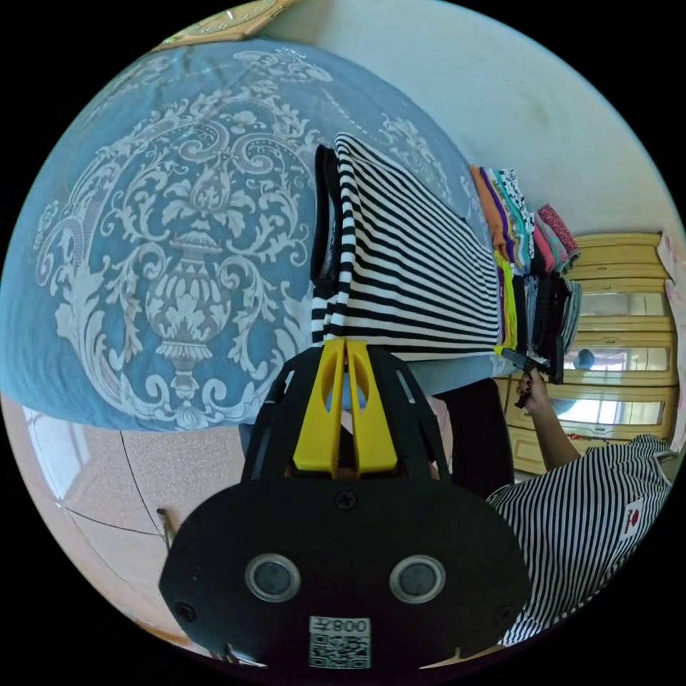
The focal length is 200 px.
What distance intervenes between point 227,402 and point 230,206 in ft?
0.938

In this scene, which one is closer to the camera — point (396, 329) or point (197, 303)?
point (197, 303)

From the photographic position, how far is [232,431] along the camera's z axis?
1.004m

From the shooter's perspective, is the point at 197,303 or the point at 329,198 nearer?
the point at 197,303

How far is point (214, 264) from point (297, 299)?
0.133 metres

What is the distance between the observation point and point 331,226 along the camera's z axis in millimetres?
316

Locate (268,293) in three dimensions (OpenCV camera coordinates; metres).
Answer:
(-0.109, -0.079, 0.269)

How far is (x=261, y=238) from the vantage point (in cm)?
26.2

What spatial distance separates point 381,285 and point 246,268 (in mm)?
248

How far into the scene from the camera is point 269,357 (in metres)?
0.264

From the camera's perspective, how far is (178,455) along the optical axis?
0.786 m

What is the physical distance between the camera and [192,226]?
20.1 cm

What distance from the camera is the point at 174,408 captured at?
0.197 meters

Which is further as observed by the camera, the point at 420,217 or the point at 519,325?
the point at 519,325

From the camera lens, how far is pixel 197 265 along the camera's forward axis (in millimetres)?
211

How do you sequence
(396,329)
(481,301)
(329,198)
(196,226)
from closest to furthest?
(196,226) < (329,198) < (396,329) < (481,301)

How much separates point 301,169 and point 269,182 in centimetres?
8.5

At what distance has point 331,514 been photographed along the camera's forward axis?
0.045 m

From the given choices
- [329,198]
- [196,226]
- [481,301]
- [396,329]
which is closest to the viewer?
[196,226]

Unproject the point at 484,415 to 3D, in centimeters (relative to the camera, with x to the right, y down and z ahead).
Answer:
(63.3, 30.3, 75.6)

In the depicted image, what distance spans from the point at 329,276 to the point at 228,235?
168 millimetres

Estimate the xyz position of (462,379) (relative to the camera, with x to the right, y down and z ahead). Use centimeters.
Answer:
(41.3, 10.6, 63.1)

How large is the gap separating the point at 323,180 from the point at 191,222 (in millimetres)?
243
